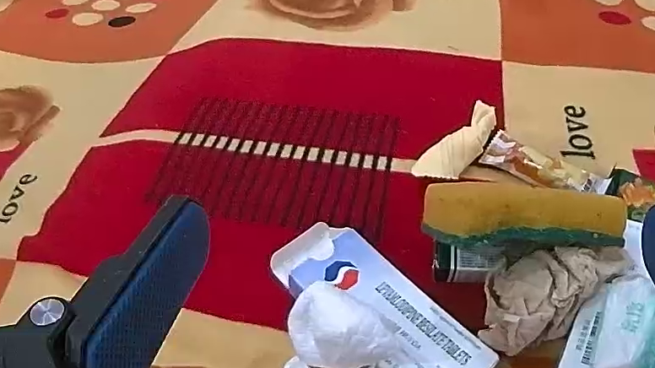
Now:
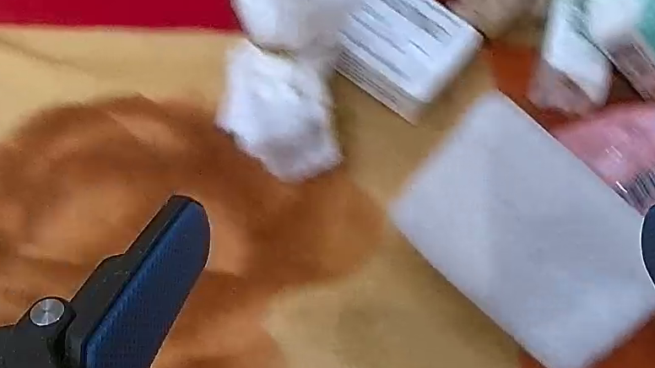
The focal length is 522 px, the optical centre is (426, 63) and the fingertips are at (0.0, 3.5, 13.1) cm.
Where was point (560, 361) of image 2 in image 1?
out of view
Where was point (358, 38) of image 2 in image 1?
[391, 359]
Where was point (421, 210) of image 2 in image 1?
out of view
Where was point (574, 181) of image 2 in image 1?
out of view
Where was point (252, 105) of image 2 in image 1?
out of view
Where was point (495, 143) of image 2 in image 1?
out of view
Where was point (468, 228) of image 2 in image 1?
out of view
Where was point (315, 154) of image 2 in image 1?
out of view
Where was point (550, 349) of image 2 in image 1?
out of view
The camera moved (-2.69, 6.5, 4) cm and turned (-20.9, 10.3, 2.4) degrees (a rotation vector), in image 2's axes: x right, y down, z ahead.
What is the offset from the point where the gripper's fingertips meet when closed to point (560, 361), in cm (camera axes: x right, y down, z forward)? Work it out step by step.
Same point in image 1: out of view, so can't triangulate
Estimated depth ≈ 14.6 cm
Right of the camera ≈ 4.4 cm
Down from the camera ≈ 9.7 cm
Offset = (right, down, depth) − fingertips = (4.4, 9.7, 14.6) − (0.0, 3.5, 13.1) = (4.4, 6.2, 1.5) cm
Between the fingers? no
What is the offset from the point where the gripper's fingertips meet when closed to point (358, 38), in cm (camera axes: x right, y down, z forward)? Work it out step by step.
Same point in image 1: (391, 359)
Lens distortion: too large to triangulate
Estimated depth ≈ 20.6 cm
Right of the camera = (x − centre x) × depth ÷ focal length = (358 − 426) × 20.6 ÷ 522 = -2.7 cm
Down from the camera = (y − centre y) × depth ÷ focal length = (38 − 63) × 20.6 ÷ 522 = -1.0 cm
Offset = (right, down, depth) − fingertips = (-2.7, -1.0, 20.6) − (0.0, 3.5, 13.1) = (-2.7, -4.5, 7.5) cm
Between the fingers? no
